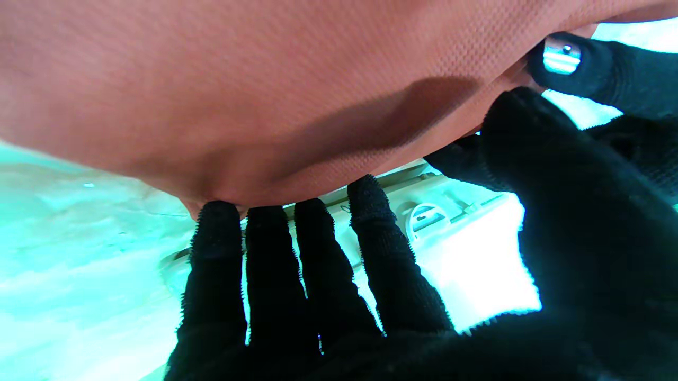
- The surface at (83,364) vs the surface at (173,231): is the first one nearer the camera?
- no
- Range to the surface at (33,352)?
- about 9.1 in
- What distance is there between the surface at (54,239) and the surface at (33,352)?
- about 7.8 in
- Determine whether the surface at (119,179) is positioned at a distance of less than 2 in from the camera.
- no
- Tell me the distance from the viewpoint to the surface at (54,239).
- about 5.0 in
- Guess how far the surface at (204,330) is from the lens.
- about 3.4 in
